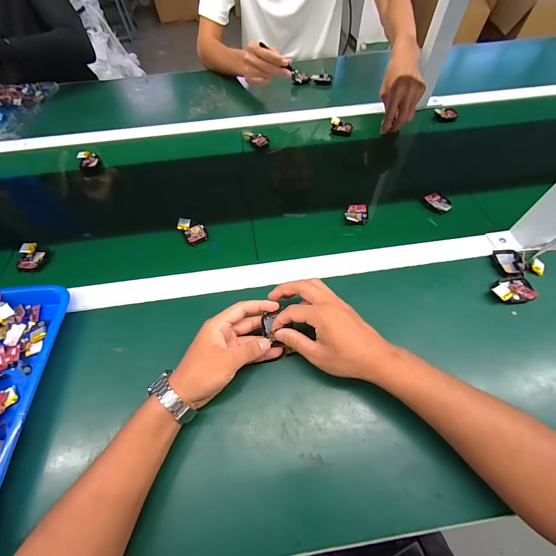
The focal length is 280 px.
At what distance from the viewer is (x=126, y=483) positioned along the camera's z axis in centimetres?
24.9

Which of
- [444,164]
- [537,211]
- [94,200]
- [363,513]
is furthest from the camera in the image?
[94,200]

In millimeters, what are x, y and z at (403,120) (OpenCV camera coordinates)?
(258, -325, 573)

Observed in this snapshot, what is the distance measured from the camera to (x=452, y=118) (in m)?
0.634

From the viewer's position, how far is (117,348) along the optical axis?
0.368 meters

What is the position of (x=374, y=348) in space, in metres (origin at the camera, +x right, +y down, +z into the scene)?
(0.101, 0.074, 0.291)

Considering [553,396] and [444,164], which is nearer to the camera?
[553,396]

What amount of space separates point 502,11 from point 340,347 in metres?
2.819

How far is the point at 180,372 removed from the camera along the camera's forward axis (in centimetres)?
29.0

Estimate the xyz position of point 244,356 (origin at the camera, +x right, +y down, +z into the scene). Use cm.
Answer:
(-3.6, 8.5, 30.4)

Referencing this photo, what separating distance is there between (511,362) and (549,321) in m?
0.091

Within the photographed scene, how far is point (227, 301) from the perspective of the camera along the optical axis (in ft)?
1.350

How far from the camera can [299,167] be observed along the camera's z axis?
1.083 metres

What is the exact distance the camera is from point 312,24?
2.592 ft

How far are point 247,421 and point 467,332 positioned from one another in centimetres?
30.3

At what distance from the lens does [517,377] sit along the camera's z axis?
34.0cm

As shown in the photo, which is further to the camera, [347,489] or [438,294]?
[438,294]

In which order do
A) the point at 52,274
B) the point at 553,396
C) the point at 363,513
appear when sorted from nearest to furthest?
the point at 363,513
the point at 553,396
the point at 52,274

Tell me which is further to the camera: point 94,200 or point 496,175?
point 94,200

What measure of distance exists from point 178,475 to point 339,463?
6.70 inches

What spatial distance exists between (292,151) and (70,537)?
1108 mm

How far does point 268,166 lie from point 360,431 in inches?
40.12

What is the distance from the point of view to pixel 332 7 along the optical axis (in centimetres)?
76.5
